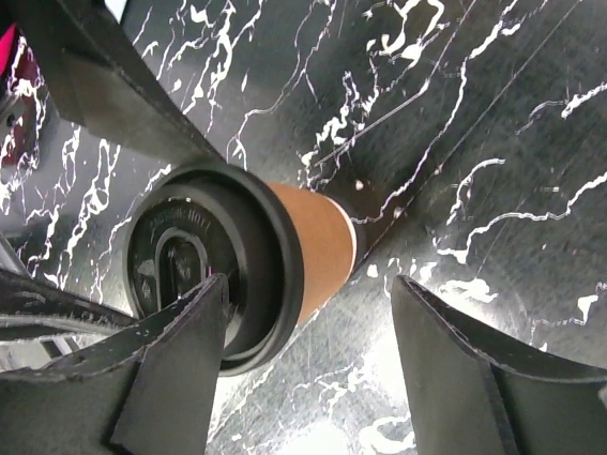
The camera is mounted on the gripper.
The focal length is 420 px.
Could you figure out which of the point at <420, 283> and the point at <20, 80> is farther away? The point at <20, 80>
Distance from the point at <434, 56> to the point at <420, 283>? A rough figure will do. Approx. 12 cm
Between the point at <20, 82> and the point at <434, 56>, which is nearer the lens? The point at <434, 56>
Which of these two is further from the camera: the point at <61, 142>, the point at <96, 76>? The point at <61, 142>
